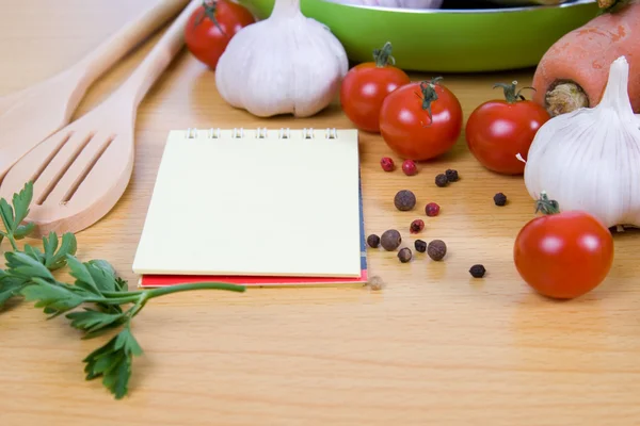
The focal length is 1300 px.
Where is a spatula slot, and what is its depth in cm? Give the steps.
Location: (63, 168)
Edge pixels: (36, 205), (92, 132)
Size in the image = √((92 − 36)² + (205 − 132)²) = 92 px
Real size ≈ 3.8 cm
Depth = focal length × real size / size in the image = 1300 × 3.8 / 92 = 53.7 cm
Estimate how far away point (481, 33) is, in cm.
62.0
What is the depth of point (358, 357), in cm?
46.4
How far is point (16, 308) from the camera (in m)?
0.489
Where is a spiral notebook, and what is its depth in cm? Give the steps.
Location: (255, 208)
Edge pixels: (146, 218), (360, 197)
Size in the image = √((360 − 146)² + (218 − 197)²) = 215 px
Real size ≈ 8.9 cm
Depth = focal length × real size / size in the image = 1300 × 8.9 / 215 = 53.8 cm
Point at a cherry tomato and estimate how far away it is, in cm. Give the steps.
Location: (563, 252)
Edge pixels: (514, 245), (612, 259)
Size in the image = √((612 − 514)² + (259 − 245)²) = 99 px
Real size ≈ 3.6 cm
Depth = focal length × real size / size in the image = 1300 × 3.6 / 99 = 47.3 cm
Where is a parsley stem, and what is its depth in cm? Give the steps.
Location: (193, 288)
Edge pixels: (146, 291), (243, 285)
Size in the image = √((243 − 146)² + (291 − 285)²) = 97 px
Real size ≈ 3.6 cm
Depth = focal length × real size / size in the image = 1300 × 3.6 / 97 = 48.2 cm
